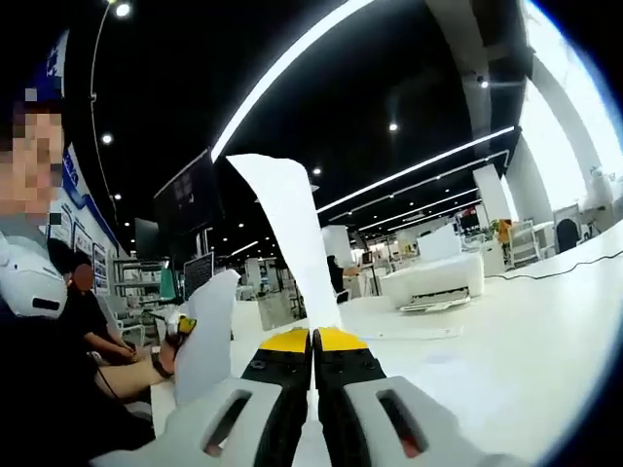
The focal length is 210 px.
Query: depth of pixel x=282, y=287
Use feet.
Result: Approximately 17 ft
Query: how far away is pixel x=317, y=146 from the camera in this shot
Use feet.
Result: Approximately 10 ft
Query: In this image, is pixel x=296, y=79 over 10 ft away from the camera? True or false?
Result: False
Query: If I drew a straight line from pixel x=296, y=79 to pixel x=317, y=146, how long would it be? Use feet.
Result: Approximately 4 ft
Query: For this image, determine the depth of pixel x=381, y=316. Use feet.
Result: Approximately 2 ft
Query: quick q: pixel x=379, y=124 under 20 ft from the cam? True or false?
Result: True
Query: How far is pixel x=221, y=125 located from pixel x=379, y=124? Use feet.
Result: Approximately 7 ft
